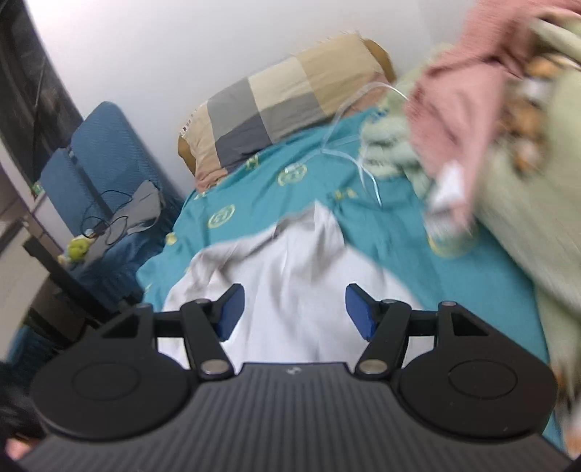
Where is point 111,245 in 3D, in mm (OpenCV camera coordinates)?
(-694, 72, 850)

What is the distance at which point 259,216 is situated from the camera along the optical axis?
538 millimetres

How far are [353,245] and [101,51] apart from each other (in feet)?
4.255

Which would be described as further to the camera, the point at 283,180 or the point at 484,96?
the point at 283,180

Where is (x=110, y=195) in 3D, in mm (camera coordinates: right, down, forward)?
(-913, -151, 1101)

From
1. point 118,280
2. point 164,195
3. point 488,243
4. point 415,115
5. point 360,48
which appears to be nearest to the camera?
point 488,243

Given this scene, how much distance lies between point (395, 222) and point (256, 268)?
21.9 cm

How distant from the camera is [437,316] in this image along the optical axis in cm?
8.3

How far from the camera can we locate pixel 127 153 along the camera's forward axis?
1.037m

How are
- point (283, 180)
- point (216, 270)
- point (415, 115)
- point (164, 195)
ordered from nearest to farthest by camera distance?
point (415, 115), point (216, 270), point (283, 180), point (164, 195)

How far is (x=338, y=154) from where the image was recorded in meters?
0.586

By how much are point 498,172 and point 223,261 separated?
0.395 metres

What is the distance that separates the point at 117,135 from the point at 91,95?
0.888ft

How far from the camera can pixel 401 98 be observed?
442mm

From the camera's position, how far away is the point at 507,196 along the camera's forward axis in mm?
168

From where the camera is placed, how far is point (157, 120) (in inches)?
39.51

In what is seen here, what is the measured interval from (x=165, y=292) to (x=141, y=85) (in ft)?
3.034

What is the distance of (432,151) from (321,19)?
83.9 cm

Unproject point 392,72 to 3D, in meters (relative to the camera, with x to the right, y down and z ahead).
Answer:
(0.338, -0.537, 0.788)

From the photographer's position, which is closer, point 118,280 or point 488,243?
point 488,243

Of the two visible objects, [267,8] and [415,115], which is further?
[267,8]

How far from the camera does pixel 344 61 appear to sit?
0.721m

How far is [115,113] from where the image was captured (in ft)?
3.107
